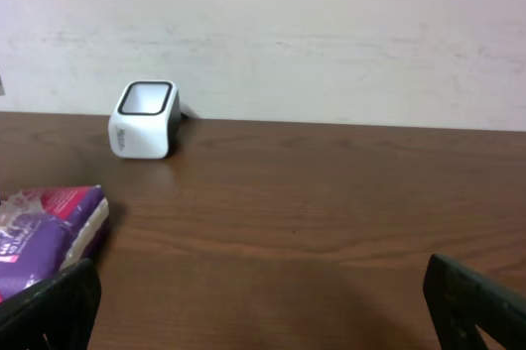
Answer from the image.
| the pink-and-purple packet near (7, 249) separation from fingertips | 24.7 centimeters |
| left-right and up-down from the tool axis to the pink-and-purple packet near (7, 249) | left 19.4 centimeters, then down 8.7 centimeters |
